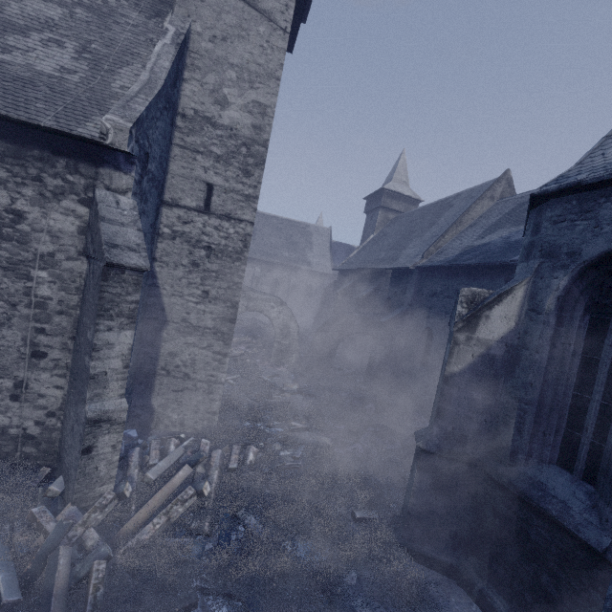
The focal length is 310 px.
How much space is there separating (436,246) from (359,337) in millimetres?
7701

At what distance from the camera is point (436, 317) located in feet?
48.8

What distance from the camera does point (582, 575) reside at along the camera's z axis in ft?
14.0

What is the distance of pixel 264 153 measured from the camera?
348 inches

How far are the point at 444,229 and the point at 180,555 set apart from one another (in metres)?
18.1

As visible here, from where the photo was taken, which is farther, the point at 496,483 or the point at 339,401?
the point at 339,401

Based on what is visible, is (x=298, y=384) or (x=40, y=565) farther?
(x=298, y=384)

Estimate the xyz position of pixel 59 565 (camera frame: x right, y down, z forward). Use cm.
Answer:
(-338, 357, 420)

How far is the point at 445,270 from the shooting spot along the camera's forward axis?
48.8 feet

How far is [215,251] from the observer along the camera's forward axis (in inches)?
349

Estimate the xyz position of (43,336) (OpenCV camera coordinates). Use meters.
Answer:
(-5.20, 0.60, 6.06)

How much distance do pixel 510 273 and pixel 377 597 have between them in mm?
10729

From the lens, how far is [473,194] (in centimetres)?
1850

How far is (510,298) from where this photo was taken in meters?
5.77

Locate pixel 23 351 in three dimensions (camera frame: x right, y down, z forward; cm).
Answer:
(-555, 89, 601)

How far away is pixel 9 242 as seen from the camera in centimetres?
577

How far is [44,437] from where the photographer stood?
6.25 metres

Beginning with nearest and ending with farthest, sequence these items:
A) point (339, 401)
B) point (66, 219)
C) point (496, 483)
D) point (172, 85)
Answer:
point (496, 483) < point (66, 219) < point (172, 85) < point (339, 401)

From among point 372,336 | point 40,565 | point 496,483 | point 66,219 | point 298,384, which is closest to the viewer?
point 40,565

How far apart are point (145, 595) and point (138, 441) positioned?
453 cm

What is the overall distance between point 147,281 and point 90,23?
610cm

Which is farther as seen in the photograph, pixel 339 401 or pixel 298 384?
pixel 298 384

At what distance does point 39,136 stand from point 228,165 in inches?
163
